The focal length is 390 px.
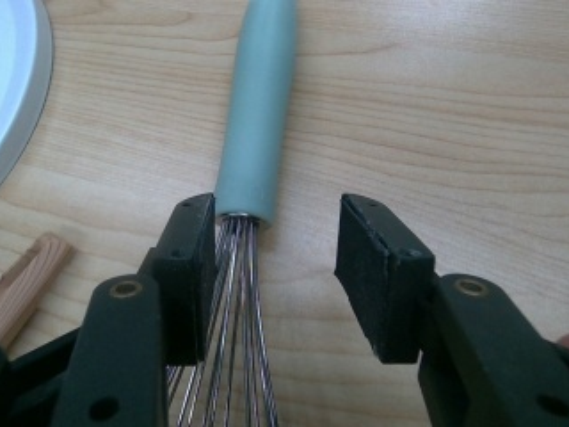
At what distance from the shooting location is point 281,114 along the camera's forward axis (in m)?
0.15

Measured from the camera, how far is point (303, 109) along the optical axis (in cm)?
16.8

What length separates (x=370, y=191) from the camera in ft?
0.51

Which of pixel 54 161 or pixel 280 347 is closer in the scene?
pixel 280 347

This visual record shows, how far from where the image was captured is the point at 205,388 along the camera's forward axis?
0.447ft

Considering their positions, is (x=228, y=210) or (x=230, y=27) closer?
(x=228, y=210)

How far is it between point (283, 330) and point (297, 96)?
0.10 metres

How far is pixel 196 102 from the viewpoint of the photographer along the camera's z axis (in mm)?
173

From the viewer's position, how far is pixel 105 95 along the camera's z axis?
17.8 cm

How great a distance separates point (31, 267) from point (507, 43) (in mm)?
216

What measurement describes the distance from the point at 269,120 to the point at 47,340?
0.399 feet

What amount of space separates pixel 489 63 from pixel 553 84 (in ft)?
0.08

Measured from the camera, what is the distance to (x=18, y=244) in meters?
0.16

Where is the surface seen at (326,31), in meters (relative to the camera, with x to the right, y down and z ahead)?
(0.019, -0.084, 0.180)

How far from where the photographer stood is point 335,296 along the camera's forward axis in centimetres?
14.4

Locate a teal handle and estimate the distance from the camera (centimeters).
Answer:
[262,107], 14.4 centimeters

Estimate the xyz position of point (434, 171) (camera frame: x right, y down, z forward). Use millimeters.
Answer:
(58, -16, 156)

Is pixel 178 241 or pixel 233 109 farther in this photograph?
pixel 233 109
